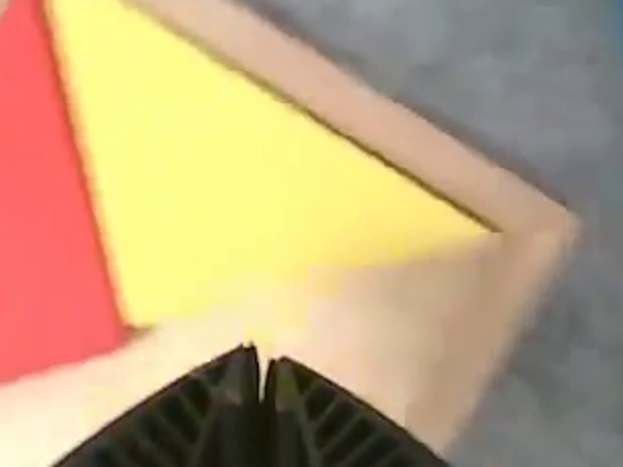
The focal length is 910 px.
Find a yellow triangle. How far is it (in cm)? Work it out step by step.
Pixel: (229, 193)
Opposite edges: (125, 314), (266, 90)
Apparent size = sqrt((266 - 125)^2 + (314 - 90)^2) = 265 px
Physical size: about 4.8 cm
Depth = focal length * physical size / apparent size = 910 * 4.8 / 265 = 16.5 cm
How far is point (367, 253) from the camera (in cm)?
17.0
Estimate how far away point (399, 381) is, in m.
0.178
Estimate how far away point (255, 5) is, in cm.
17.4
